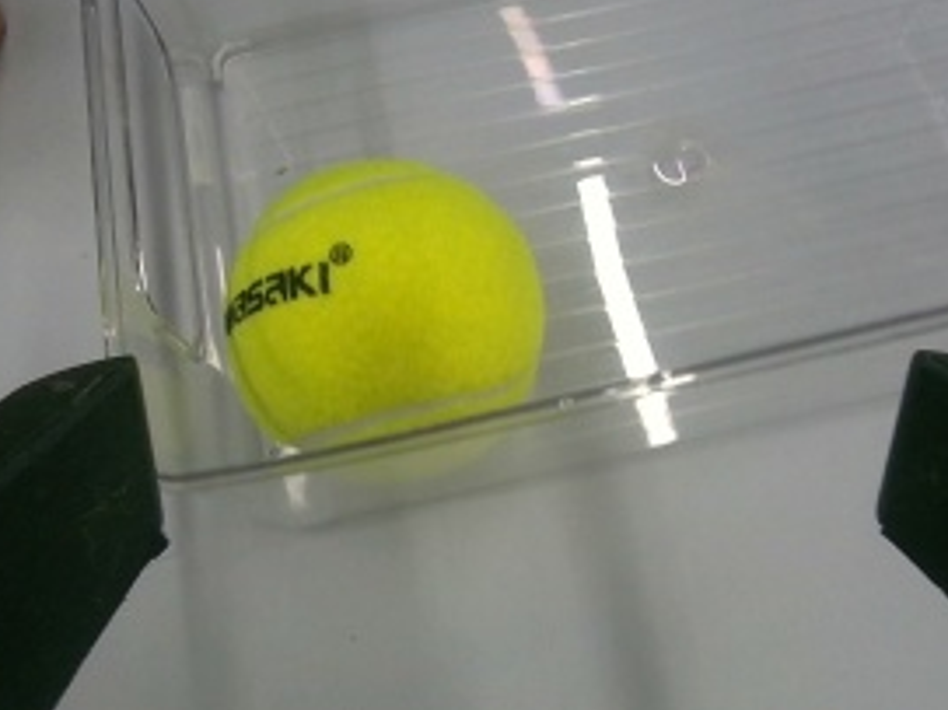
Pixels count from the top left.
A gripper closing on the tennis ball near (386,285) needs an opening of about 5.9 cm.
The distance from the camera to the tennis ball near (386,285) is 13.1 cm.
